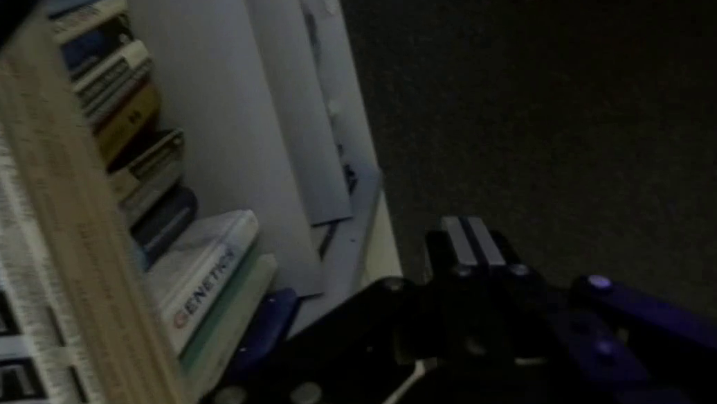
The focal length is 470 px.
Tell me how far into the scene the spot at pixel (306, 302) sits, measured from the camera. Roughly is fine.
=> 0.6 m
Judging by depth only, is the spot at pixel (431, 186) nearer to the viewer than the spot at pixel (195, 147)?
=> Nope
Compute the norm of the vector from the spot at pixel (500, 128) to the spot at pixel (195, 147). Roughly is fine.
=> 1.0 m
Checking: how far is the spot at pixel (500, 128) from my camera right now? Roughly is fine.
=> 1.3 m
depth of the spot at pixel (448, 109)
Roughly is fine.
=> 1.3 m
